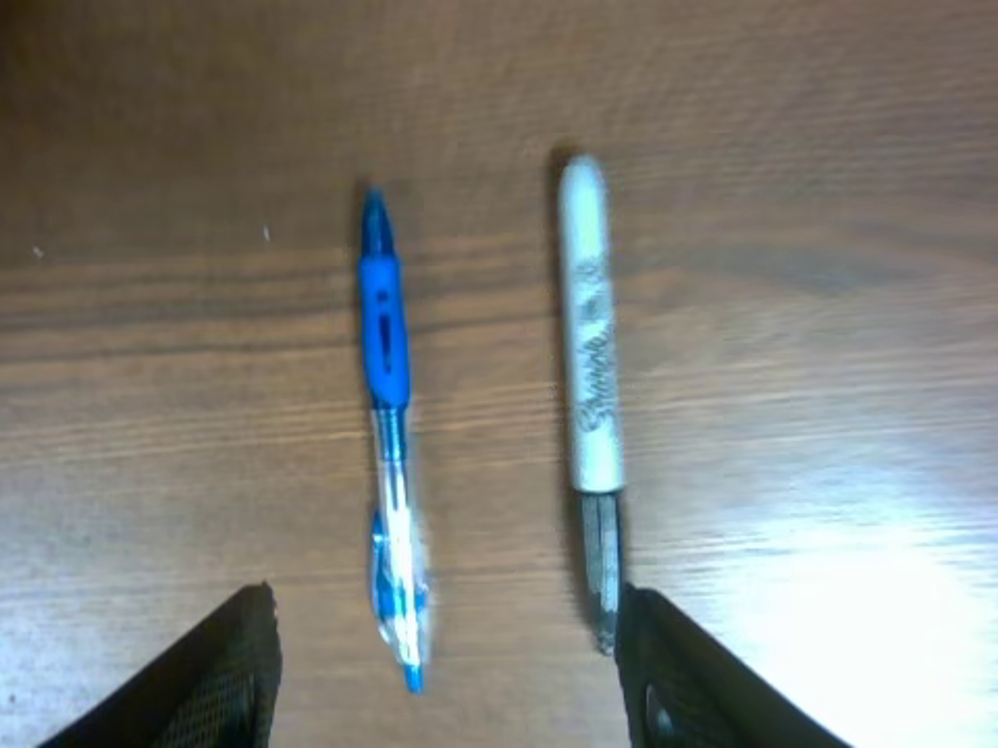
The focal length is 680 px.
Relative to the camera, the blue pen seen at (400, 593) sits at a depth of 19.7cm.
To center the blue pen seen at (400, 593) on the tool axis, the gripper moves 1.5cm to the left and 6.9cm down.
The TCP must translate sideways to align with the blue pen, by 1.5cm to the left.
